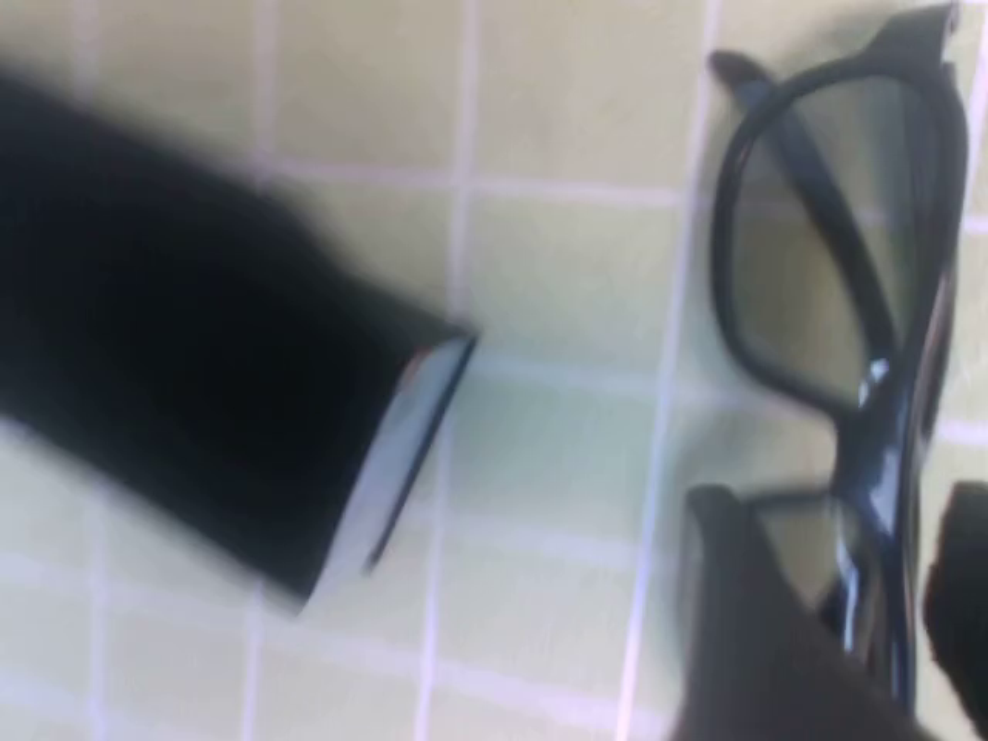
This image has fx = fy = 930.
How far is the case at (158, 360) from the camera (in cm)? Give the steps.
Physical size: about 7.4 cm
Edge pixels: (90, 465), (266, 197)
Size in the image = sqrt((266 - 90)^2 + (465 - 197)^2) = 321 px
Distance from the camera = focal length * physical size / size in the image = 930 * 7.4 / 321 = 21.4 cm
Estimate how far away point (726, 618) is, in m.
0.070
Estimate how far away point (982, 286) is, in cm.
18.2
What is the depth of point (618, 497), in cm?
21.2
